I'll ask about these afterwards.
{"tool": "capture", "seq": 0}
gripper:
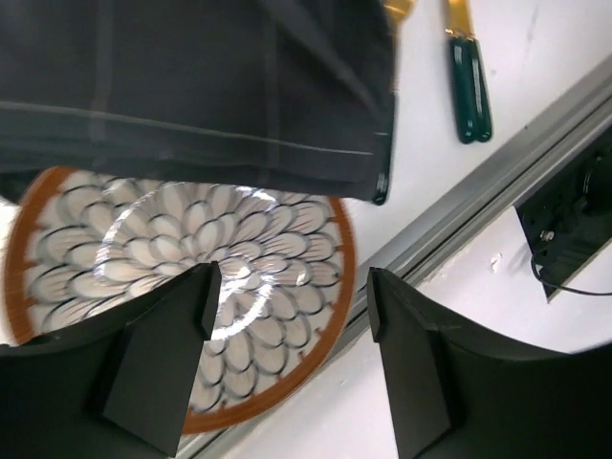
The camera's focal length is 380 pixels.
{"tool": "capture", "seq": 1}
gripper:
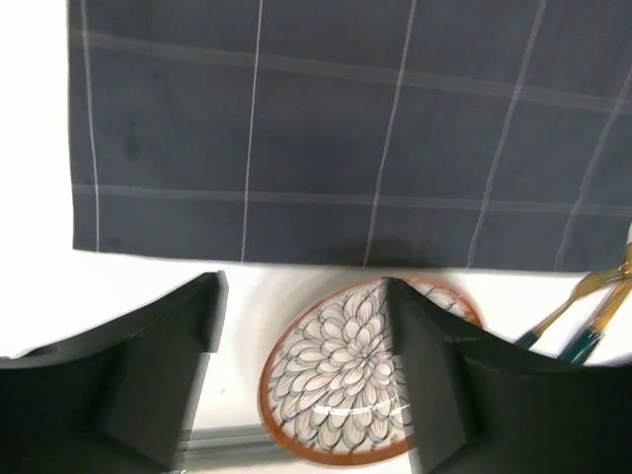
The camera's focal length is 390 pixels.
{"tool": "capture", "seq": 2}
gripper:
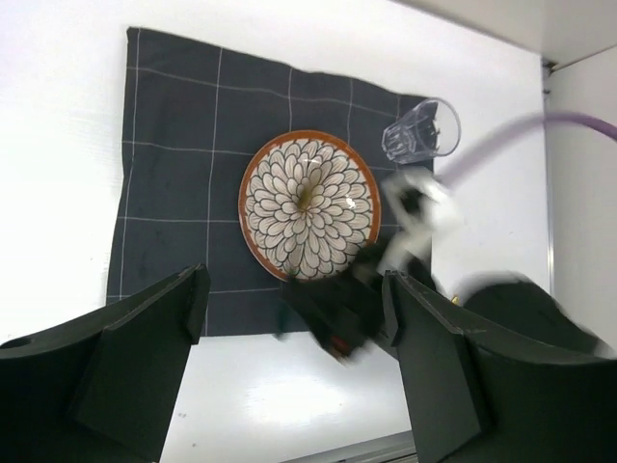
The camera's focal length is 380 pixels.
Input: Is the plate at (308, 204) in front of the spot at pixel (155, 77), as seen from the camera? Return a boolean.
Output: false
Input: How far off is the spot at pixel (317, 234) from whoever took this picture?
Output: about 52.9 cm
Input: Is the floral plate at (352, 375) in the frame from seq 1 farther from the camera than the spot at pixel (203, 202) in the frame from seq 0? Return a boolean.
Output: true
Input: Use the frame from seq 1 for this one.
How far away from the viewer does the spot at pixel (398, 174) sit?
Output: about 29.2 cm
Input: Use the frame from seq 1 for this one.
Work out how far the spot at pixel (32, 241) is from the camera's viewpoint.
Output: about 25.7 cm
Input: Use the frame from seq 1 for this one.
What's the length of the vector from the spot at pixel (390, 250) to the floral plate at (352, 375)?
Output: about 12.6 cm
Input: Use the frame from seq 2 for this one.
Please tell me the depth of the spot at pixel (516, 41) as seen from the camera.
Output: about 74.4 cm
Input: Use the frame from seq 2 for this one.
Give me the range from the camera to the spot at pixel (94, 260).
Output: about 41.7 cm
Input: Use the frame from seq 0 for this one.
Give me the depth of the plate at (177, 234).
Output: about 24.8 cm
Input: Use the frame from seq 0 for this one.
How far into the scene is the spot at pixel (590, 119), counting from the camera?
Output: about 36.6 cm
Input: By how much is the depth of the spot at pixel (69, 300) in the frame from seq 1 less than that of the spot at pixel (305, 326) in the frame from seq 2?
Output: 24.0 cm
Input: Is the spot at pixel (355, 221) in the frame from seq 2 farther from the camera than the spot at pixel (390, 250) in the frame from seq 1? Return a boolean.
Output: true
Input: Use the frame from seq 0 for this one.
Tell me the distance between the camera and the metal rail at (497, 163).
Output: about 33.7 cm
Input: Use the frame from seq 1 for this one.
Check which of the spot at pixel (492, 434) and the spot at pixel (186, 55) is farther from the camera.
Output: the spot at pixel (186, 55)
